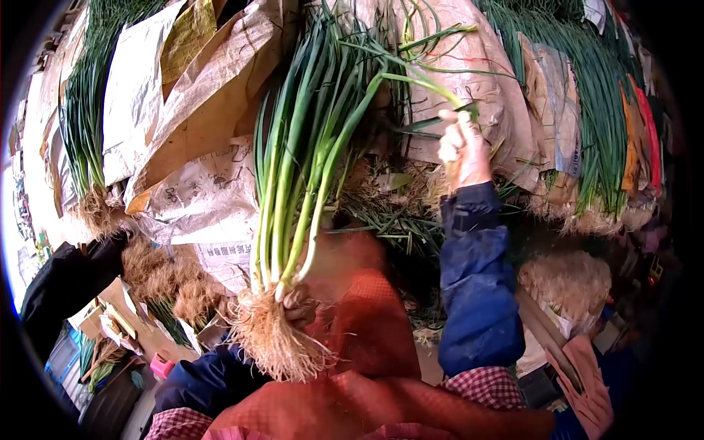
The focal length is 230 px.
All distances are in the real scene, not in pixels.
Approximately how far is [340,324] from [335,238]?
42.0 centimetres

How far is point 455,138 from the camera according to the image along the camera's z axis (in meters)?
0.28

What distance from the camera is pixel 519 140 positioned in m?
0.44

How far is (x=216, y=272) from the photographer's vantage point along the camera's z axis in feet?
3.71

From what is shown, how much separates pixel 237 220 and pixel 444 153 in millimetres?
453

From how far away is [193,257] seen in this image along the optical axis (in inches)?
44.26

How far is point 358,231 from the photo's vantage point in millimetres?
776

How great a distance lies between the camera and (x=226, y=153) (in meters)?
0.47

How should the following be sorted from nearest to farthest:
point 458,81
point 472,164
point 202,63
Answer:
point 472,164, point 202,63, point 458,81

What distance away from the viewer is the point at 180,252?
3.634 ft

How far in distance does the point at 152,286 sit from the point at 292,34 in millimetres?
1416

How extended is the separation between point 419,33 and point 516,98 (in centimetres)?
28.8

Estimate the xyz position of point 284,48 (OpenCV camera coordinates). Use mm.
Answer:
(-151, -389, 436)

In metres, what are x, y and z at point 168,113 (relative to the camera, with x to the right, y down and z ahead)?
(-0.299, -0.157, 0.266)

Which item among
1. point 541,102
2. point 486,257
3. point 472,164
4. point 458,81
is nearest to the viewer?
point 486,257

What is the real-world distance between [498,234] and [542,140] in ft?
1.53

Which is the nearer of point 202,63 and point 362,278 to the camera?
point 202,63

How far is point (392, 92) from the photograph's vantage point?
470 mm

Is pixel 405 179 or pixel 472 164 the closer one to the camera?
pixel 472 164

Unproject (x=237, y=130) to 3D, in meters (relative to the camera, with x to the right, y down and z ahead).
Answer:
(-0.227, -0.159, 0.409)

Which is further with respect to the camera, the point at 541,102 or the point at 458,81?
the point at 541,102

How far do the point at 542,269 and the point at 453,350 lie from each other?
1.43 metres

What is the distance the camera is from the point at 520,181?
1.519 feet
